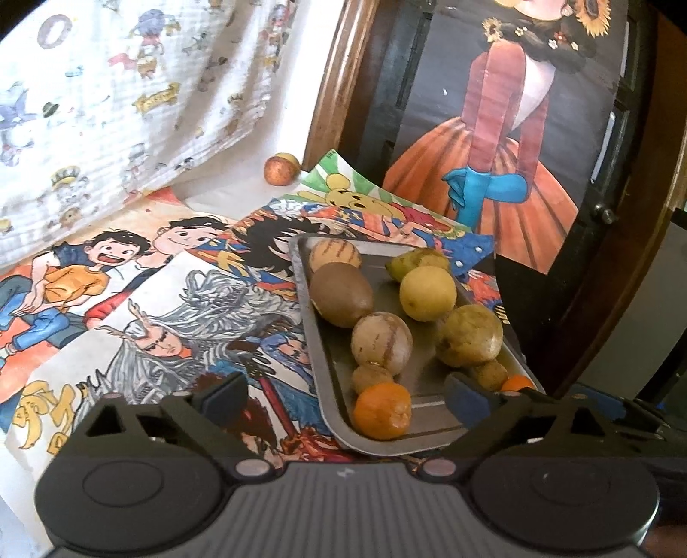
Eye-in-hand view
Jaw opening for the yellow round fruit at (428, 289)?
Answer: 58 millimeters
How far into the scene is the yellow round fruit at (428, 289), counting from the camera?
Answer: 294 millimeters
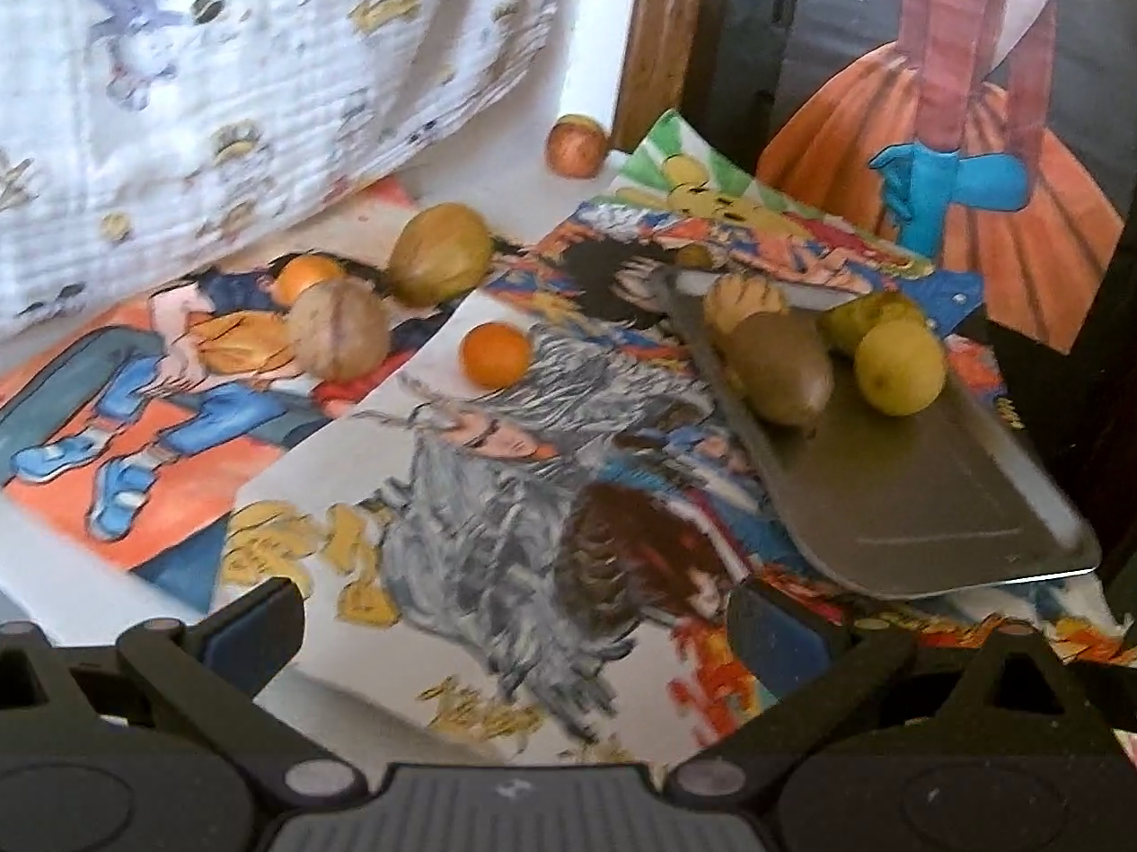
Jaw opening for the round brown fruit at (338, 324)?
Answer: 44 millimeters
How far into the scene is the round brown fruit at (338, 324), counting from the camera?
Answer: 276 millimeters
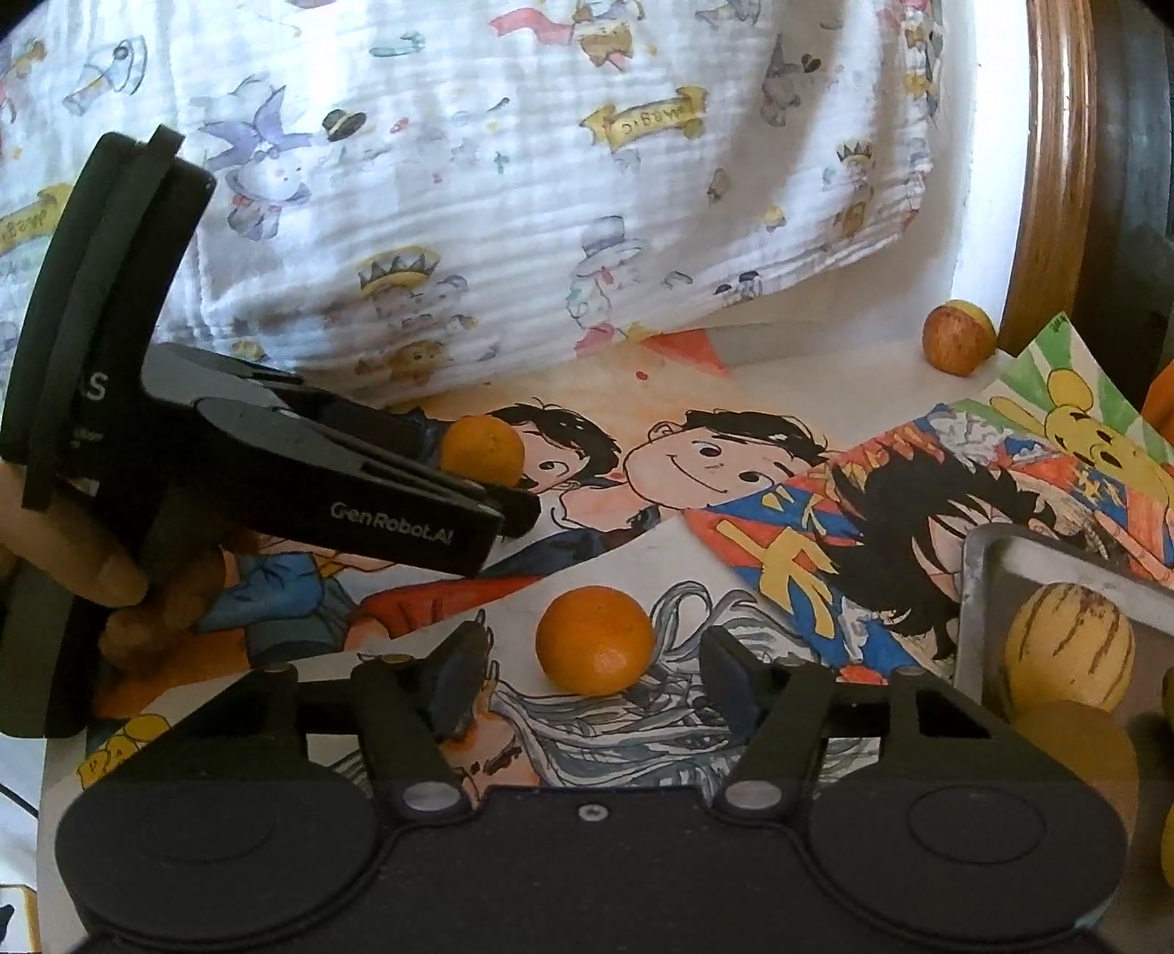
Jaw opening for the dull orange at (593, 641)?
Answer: 33 millimeters
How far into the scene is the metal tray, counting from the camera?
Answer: 192 millimeters
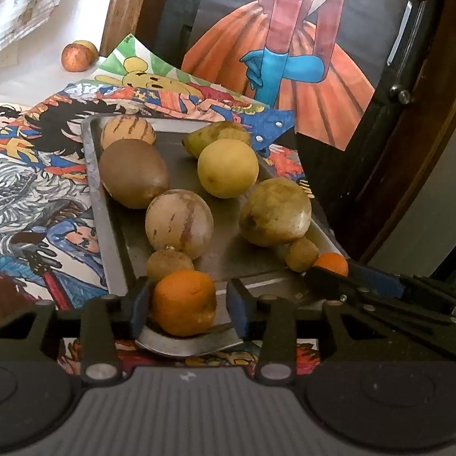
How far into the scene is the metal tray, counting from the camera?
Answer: 197 millimeters
